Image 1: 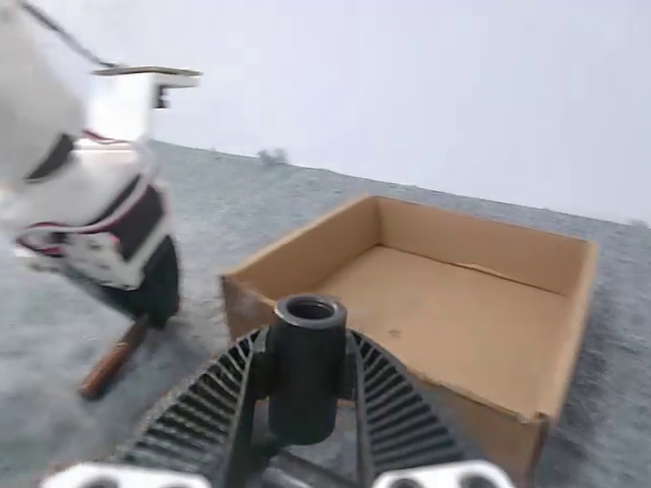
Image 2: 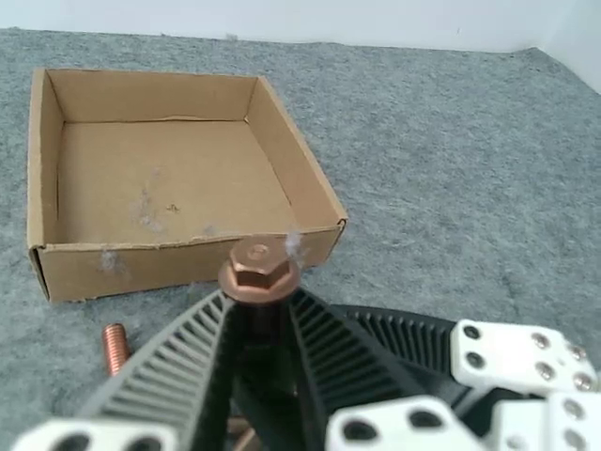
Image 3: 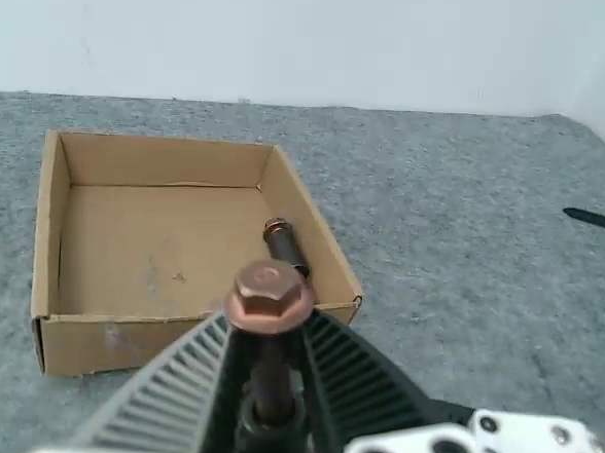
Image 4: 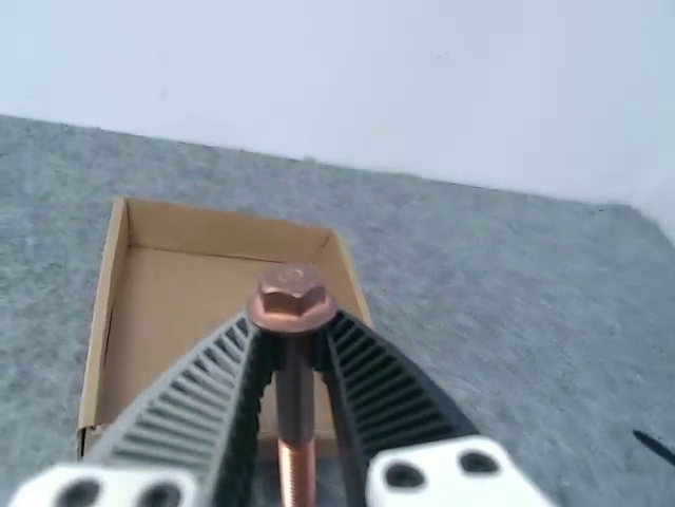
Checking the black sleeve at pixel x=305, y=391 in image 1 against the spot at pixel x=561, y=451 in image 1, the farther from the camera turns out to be the spot at pixel x=561, y=451 in image 1.
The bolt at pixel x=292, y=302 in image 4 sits 11 centimetres from the camera.
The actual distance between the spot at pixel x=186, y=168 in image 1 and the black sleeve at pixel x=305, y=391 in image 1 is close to 46 centimetres.
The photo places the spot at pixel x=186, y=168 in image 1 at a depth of 53 centimetres.
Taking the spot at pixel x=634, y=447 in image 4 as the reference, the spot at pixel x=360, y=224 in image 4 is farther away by 11 centimetres.
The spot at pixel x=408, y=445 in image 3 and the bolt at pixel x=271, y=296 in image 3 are 5 centimetres apart.
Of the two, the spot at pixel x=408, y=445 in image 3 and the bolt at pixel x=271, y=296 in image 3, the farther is the bolt at pixel x=271, y=296 in image 3.
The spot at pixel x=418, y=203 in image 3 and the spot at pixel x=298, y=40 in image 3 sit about 26 centimetres from each other.
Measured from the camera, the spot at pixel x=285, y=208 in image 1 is 42 centimetres away.
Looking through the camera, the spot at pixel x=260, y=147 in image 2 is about 31 centimetres away.
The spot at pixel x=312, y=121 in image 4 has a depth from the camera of 57 centimetres.
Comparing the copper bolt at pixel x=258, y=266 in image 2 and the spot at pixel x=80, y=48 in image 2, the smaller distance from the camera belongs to the copper bolt at pixel x=258, y=266 in image 2.
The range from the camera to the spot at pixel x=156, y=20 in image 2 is 44 centimetres.
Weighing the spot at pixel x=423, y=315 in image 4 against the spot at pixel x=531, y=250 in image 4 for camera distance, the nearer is the spot at pixel x=423, y=315 in image 4.
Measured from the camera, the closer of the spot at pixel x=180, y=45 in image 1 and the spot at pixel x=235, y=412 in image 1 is the spot at pixel x=235, y=412 in image 1.
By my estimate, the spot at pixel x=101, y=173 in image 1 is 19 centimetres from the camera.
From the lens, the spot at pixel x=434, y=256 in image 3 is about 45 centimetres away.
